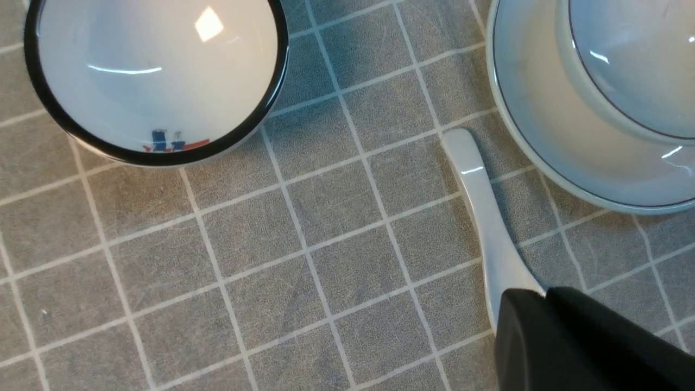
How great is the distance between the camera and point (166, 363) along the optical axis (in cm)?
25.6

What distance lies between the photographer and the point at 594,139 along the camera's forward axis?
278 millimetres

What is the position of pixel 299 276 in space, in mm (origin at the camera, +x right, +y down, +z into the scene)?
(-27, 41, 268)

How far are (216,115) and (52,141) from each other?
3.77 inches

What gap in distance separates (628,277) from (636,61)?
0.124m

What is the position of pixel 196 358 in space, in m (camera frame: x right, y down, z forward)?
(-0.080, 0.082, 0.258)

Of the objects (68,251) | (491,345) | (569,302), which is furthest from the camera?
(491,345)

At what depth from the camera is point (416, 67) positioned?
288mm

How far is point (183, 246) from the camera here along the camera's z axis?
26.3 cm

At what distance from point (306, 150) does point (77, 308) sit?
144 mm

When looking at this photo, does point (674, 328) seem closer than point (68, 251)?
No

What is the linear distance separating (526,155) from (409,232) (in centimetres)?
7.8

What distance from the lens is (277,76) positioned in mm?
224

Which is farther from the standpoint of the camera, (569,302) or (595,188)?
(595,188)

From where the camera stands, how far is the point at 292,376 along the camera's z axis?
10.33 inches

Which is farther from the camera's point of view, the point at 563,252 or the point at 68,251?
the point at 563,252

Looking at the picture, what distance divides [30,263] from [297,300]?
5.43 inches

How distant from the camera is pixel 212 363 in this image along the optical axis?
258mm

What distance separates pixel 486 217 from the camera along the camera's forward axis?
28.1 cm

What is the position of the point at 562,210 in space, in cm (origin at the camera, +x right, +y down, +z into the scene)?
(12.5, 0.5, 29.0)

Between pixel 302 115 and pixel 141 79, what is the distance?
0.276 ft

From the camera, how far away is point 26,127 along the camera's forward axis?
26.0 cm

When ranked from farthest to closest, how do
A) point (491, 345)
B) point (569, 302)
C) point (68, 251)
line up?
1. point (491, 345)
2. point (68, 251)
3. point (569, 302)
